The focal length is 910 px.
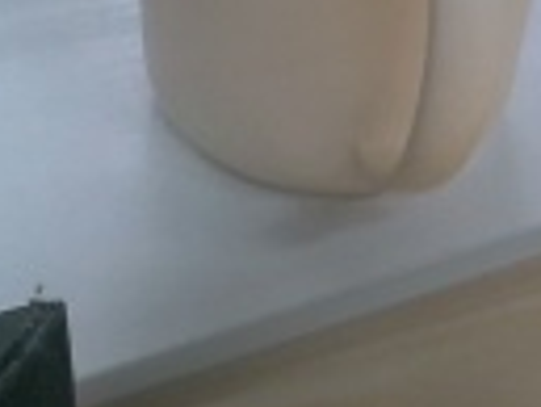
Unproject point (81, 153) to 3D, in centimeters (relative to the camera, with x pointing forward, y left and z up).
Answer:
(21.0, 4.2, 1.1)

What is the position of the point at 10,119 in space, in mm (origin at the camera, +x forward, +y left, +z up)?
(216, 59, 19)

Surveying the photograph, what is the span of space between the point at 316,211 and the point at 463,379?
48 mm

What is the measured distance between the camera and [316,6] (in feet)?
0.531

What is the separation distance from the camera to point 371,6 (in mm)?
160

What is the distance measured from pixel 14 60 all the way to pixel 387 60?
10.6 centimetres

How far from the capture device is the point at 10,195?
0.200 meters

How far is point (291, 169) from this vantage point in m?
0.194

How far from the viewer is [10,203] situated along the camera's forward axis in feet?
0.650

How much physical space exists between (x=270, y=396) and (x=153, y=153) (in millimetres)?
63

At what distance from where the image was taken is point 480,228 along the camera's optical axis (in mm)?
197

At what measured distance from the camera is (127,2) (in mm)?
251

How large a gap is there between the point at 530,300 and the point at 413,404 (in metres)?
0.041

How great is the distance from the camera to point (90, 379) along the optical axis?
169 mm

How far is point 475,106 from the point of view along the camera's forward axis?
0.147 meters

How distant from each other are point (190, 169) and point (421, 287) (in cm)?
5.8

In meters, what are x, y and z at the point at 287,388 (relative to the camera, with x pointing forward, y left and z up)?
(0.186, -0.004, -0.038)
